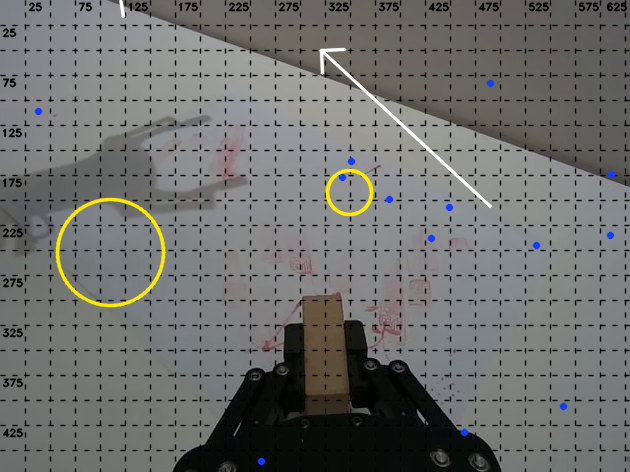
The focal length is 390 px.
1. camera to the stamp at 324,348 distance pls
15.6cm from the camera.
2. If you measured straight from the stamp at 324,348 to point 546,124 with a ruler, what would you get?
That's roughly 29.8cm.
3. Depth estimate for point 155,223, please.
Point 155,223 sits about 25.3cm away.
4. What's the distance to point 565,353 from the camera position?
Point 565,353 sits about 21.1cm away.
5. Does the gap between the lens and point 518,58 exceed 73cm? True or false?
false
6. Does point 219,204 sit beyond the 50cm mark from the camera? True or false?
false
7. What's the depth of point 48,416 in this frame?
18.7cm or so.
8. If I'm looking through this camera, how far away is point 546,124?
Around 33.0cm.
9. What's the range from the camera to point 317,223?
Depth: 25.8cm.
